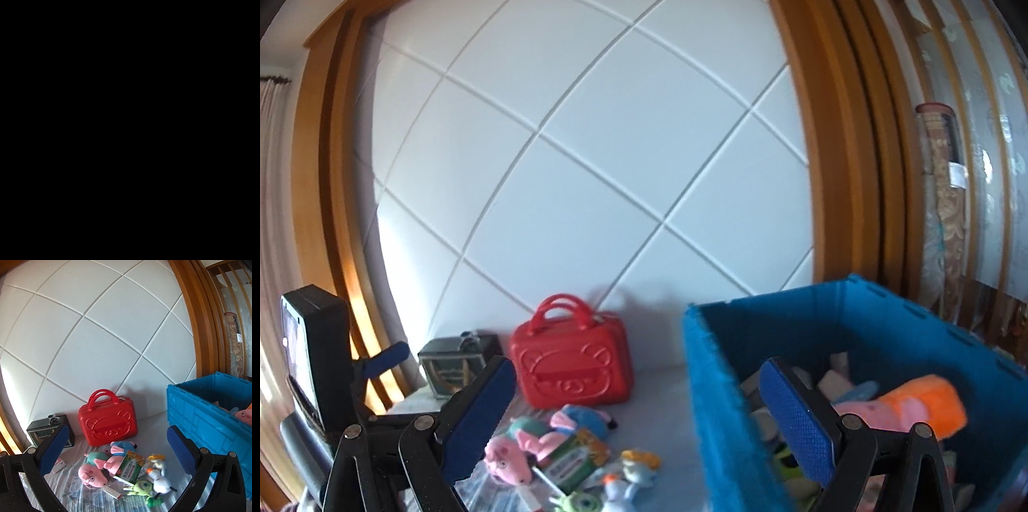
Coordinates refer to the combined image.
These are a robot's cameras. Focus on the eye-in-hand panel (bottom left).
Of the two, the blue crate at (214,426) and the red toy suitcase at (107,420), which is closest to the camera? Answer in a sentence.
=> The blue crate is closer.
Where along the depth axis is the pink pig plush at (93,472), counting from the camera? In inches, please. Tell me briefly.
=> Looks like 15 inches.
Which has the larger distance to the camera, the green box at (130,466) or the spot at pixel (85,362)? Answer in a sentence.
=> The spot at pixel (85,362) is further.
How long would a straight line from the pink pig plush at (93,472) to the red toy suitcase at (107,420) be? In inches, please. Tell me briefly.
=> ~10 inches
